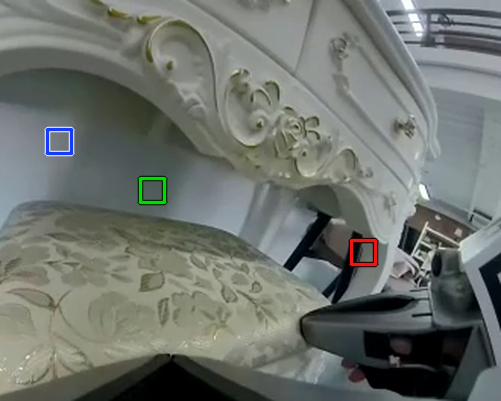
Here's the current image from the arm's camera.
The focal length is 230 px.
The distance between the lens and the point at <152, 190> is 0.605 m.
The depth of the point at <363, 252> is 0.499 m.
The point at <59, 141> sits 0.416 m from the camera.
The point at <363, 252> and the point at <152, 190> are 0.543 m apart.
